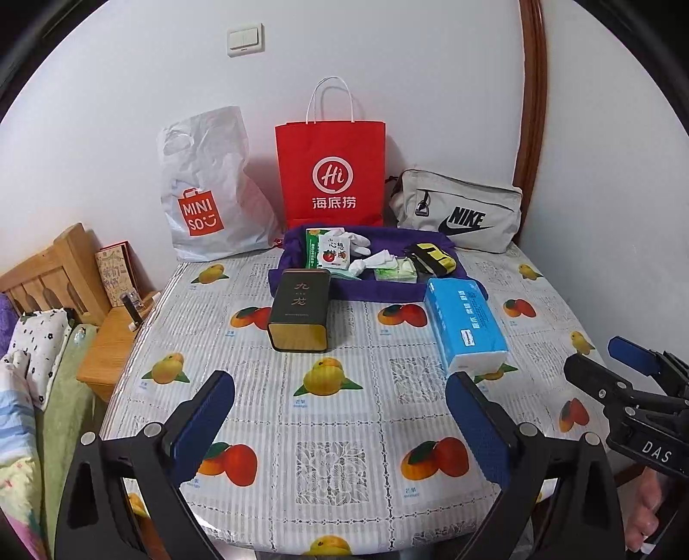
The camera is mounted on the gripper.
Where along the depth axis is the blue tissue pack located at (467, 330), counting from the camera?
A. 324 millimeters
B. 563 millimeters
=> A
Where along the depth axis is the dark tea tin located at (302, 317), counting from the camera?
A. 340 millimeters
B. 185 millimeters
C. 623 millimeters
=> A
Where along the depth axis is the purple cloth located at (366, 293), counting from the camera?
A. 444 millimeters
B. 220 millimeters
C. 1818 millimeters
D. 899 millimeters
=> A
